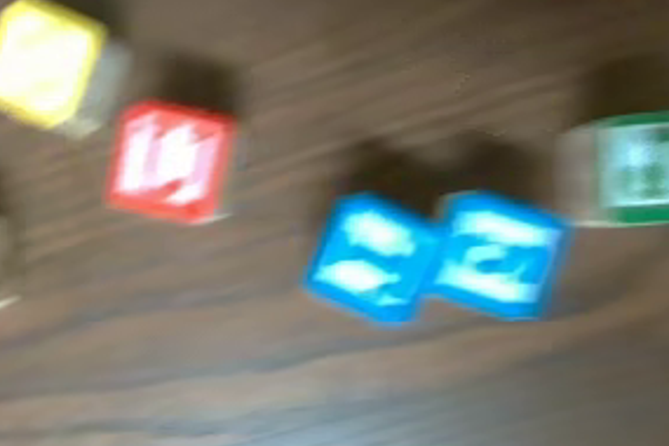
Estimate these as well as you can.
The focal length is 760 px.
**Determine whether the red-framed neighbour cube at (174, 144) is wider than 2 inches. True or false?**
False.

